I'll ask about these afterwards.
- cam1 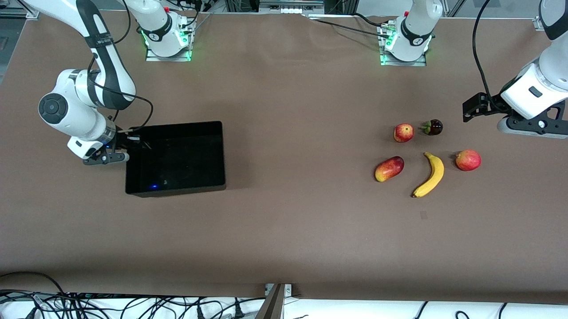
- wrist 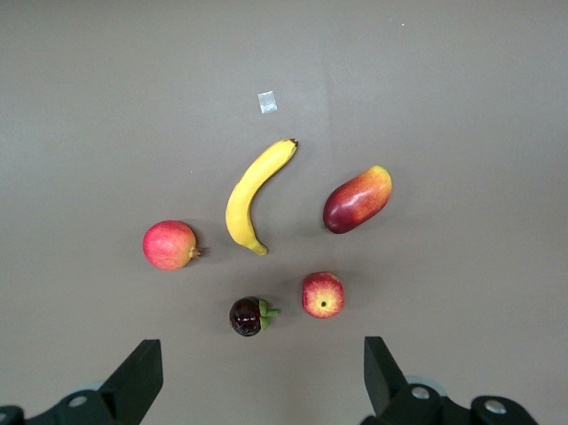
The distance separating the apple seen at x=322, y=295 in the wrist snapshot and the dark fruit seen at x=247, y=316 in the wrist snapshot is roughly 0.12 m.
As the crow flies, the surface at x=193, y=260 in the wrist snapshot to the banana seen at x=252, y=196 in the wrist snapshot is 0.16 m.
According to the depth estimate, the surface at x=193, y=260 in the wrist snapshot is 0.58 m from the camera.
